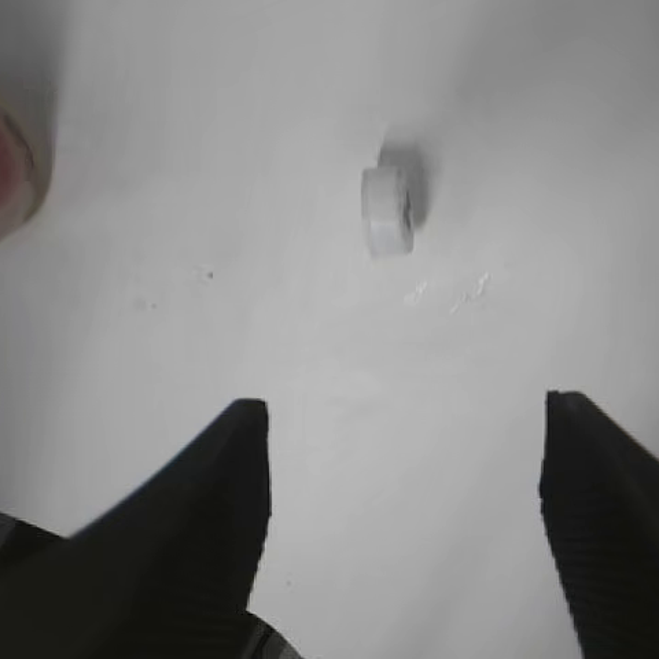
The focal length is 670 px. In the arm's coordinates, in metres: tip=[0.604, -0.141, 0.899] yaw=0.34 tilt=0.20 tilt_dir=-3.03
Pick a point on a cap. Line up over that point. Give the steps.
Cap: at (387, 213)
Spot straight below the gripper: (468, 246)
Offset right in the image ≈ -0.024 m
Offset up in the image ≈ 0.017 m
Image right, in the arm's axes = (cos(yaw), sin(yaw)) = (cos(0.34), sin(0.34)) = (0.943, 0.333)
Image up, in the arm's axes = (-sin(yaw), cos(yaw)) = (-0.333, 0.943)
Move = offset right × image right + offset up × image up = -0.024 × (0.943, 0.333) + 0.017 × (-0.333, 0.943) = (-0.028, 0.008) m
New position = tip + move = (0.604, -0.141) + (-0.028, 0.008) = (0.576, -0.133) m
Distance to move = √((-0.028)² + 0.008²) = 0.029 m
Lined up before moving (within 0.02 m)? 0.029 ≥ 0.02, so no
